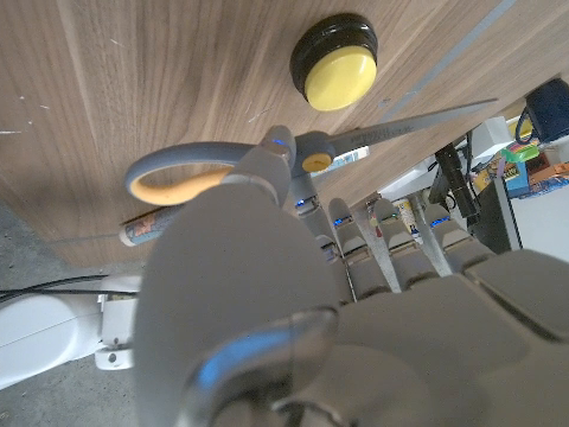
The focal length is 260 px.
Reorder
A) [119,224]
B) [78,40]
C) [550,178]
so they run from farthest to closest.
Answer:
1. [550,178]
2. [119,224]
3. [78,40]

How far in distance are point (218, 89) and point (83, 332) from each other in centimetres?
24.7

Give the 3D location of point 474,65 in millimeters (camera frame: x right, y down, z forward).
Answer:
(251, -178, 332)

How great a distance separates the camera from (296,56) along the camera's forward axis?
0.250m

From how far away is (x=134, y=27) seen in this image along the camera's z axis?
0.671 feet

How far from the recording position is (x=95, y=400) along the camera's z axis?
0.616m

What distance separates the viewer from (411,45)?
0.913 feet

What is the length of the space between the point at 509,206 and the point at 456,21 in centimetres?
64.1

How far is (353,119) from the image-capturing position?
37.8 centimetres

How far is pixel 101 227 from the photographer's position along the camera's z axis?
0.500m

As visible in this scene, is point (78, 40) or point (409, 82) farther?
point (409, 82)

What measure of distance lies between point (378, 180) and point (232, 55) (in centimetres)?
52.8

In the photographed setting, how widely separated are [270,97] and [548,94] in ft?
2.075

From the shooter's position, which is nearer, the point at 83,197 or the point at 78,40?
the point at 78,40

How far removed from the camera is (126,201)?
1.421 feet

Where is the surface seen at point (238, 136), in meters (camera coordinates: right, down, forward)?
(-0.057, -0.090, 0.353)

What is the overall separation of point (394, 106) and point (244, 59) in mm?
230

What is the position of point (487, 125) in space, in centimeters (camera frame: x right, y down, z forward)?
(50.3, -20.0, 61.4)

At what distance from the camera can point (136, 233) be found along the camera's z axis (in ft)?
1.594

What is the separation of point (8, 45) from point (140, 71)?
0.245ft

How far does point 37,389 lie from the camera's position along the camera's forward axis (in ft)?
1.935

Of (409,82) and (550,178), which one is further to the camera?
(550,178)

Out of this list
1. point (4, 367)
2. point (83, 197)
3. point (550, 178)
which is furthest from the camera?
point (550, 178)
